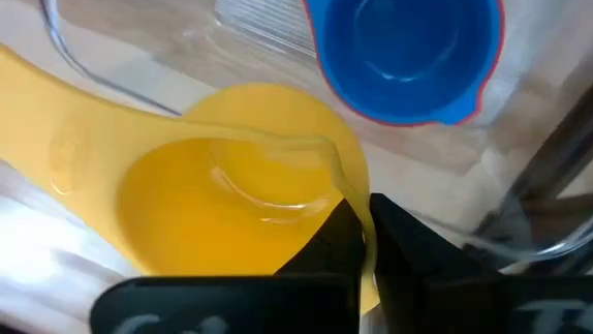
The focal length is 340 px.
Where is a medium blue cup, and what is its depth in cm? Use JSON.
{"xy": [398, 34], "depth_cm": 19.8}
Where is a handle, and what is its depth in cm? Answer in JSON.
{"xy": [41, 107], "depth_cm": 8.6}
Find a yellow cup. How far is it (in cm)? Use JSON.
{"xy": [238, 200], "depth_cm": 12.8}
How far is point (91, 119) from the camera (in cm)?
8.7
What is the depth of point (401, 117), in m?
0.168
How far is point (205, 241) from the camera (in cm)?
11.9
